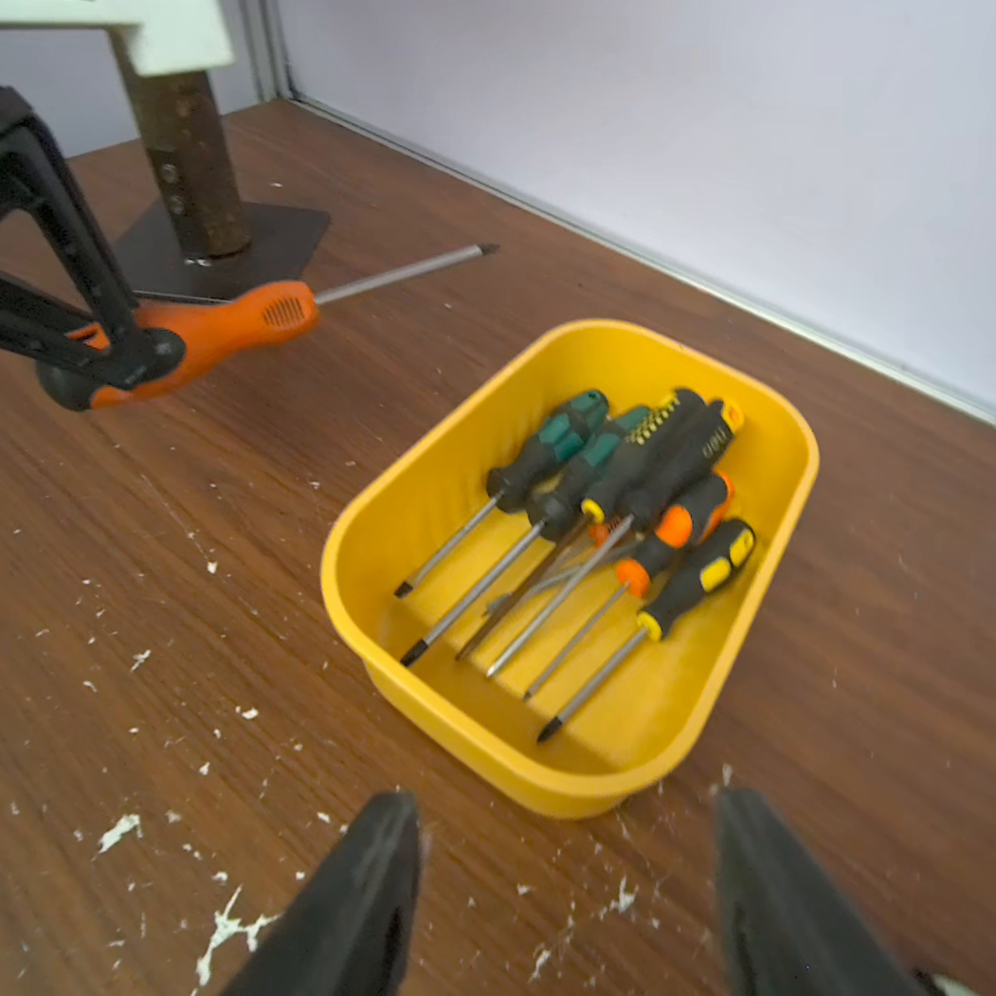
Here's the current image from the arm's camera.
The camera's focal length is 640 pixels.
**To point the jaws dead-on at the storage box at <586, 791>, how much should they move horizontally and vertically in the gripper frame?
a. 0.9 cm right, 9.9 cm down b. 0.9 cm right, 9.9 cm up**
a

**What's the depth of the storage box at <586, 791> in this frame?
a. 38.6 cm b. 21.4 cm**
b

